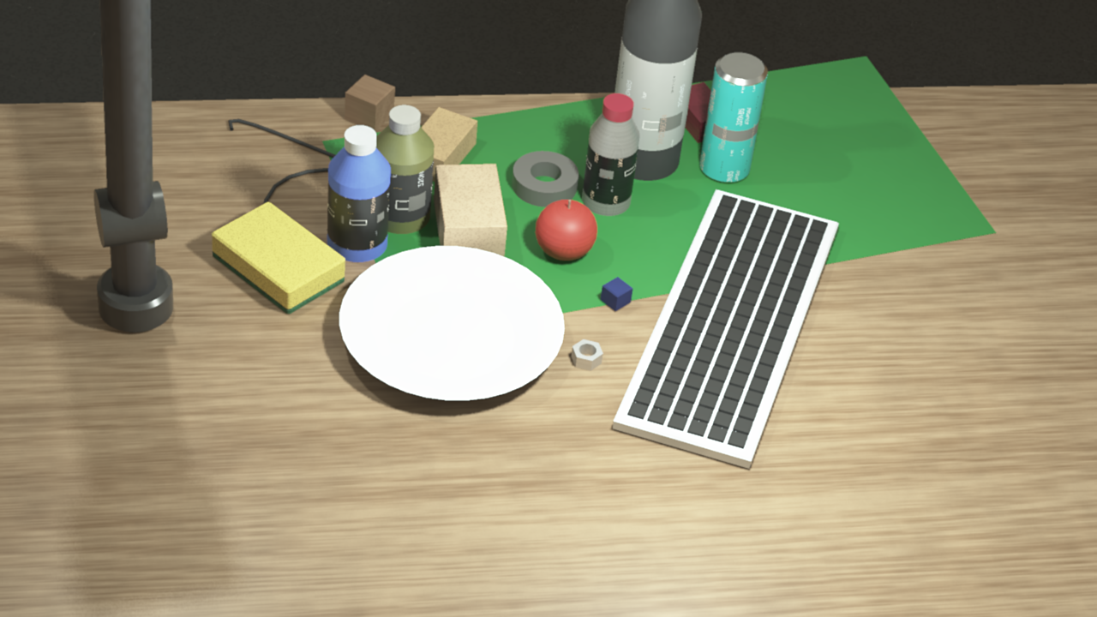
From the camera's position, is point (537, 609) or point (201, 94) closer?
point (537, 609)

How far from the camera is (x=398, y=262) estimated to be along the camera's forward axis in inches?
85.79

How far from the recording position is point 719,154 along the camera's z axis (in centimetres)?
231.5

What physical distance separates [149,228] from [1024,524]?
830 millimetres

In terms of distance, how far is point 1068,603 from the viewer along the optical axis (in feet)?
6.419

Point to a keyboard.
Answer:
(728, 329)

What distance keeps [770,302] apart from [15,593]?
76.7 centimetres

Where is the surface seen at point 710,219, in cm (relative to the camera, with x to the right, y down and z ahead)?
(16.4, -8.9, 227.5)

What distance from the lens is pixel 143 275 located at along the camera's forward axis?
2080 millimetres

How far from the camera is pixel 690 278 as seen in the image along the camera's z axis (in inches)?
86.68

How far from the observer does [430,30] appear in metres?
3.805

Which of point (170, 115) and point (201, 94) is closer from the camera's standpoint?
point (170, 115)

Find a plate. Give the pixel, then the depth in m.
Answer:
(452, 323), 2.147 m

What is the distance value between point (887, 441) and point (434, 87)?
174.9 centimetres

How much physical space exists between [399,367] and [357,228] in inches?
6.38

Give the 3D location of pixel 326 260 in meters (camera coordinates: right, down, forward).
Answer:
(-0.213, -0.046, 2.159)

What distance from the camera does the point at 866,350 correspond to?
217.2cm

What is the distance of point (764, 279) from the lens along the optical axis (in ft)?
7.249
